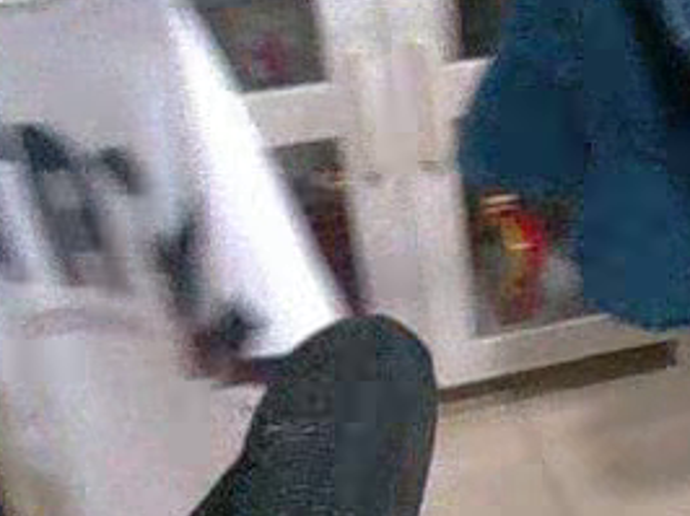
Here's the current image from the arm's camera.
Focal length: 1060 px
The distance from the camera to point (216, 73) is 0.472 m.
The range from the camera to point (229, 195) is 0.487 m.
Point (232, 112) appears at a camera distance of 0.478 m.
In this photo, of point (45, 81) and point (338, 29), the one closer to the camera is point (45, 81).
